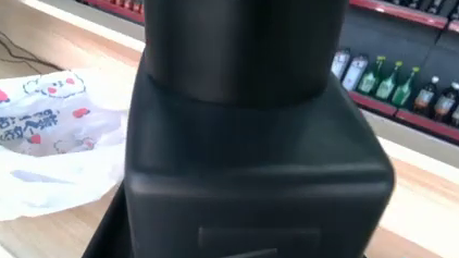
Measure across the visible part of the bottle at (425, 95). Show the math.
Actual size: about 20.3 cm
Opposite edges: (418, 113), (433, 76)
Size in pixels = sqrt((433 - 418)^2 + (113 - 76)^2) = 40 px
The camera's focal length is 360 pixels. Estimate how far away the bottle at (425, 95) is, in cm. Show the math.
Distance = focal length * actual size / size in pixels = 360 * 20.3 / 40 = 182.7 cm
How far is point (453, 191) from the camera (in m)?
0.524
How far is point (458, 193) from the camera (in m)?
0.521
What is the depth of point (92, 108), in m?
0.572
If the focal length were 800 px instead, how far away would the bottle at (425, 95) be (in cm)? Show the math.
Distance = focal length * actual size / size in pixels = 800 * 20.3 / 40 = 406.0 cm
